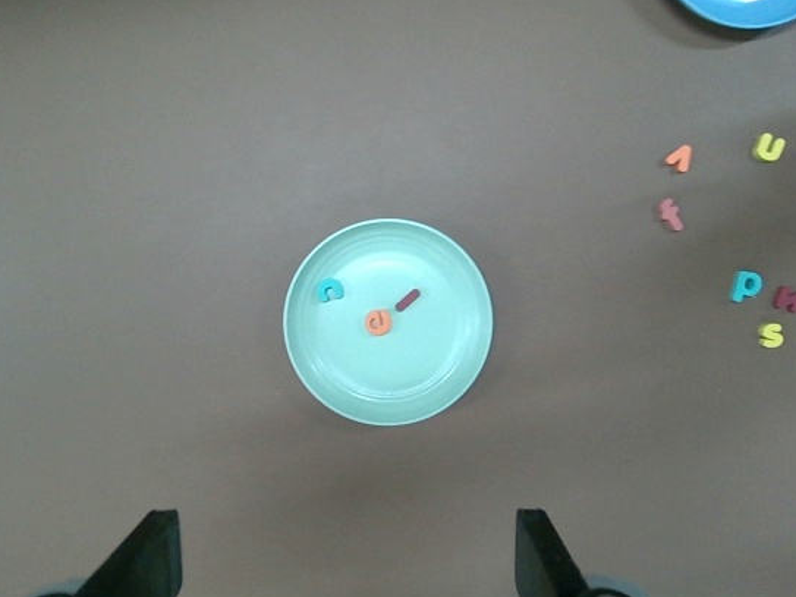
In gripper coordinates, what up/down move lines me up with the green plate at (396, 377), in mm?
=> You'd move 42 mm down.
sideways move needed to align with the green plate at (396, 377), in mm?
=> Should be 20 mm to the right.
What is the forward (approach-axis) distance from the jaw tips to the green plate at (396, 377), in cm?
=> Around 39.5 cm to go.
